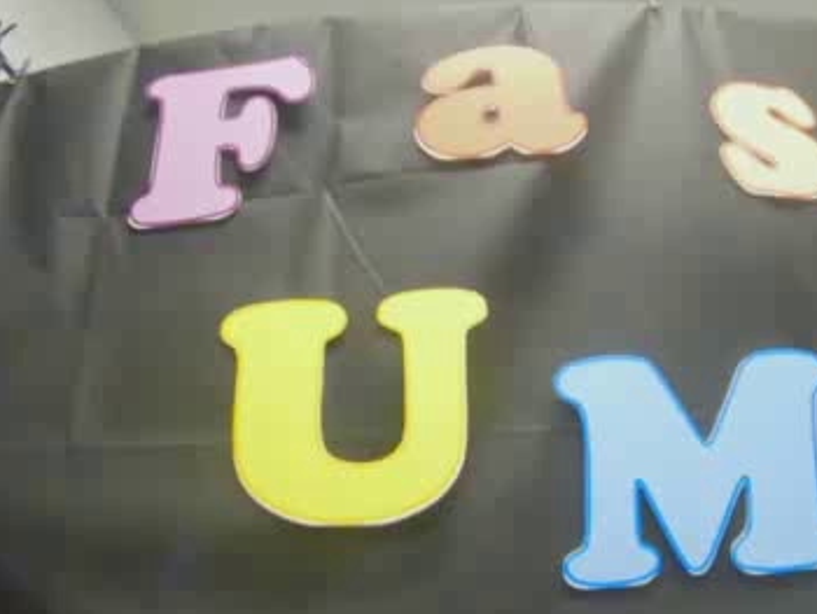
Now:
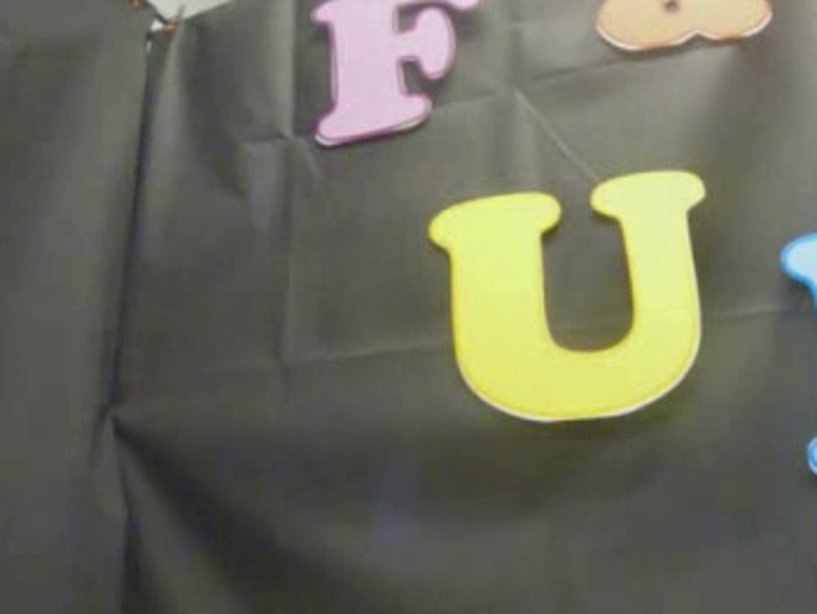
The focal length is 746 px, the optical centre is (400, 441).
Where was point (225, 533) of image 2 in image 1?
[5, 606]
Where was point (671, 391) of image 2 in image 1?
[434, 503]
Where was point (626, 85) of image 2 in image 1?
[432, 194]
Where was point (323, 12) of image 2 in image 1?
[157, 88]
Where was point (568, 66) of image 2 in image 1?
[379, 170]
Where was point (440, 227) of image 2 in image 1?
[231, 327]
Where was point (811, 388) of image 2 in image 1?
[572, 505]
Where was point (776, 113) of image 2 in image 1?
[572, 233]
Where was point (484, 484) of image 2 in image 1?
[256, 577]
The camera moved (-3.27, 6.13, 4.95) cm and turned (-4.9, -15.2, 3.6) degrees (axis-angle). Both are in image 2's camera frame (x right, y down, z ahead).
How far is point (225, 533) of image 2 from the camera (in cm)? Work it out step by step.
Same point in image 1: (5, 606)
Lens distortion: too large to triangulate
Depth ~ 105.1 cm
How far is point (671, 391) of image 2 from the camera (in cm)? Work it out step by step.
Same point in image 1: (434, 503)
Lens distortion: too large to triangulate
Depth ~ 84.3 cm
